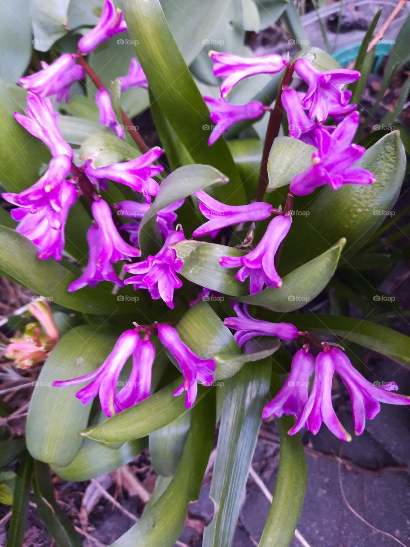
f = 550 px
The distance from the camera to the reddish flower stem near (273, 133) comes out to 20.6 cm.
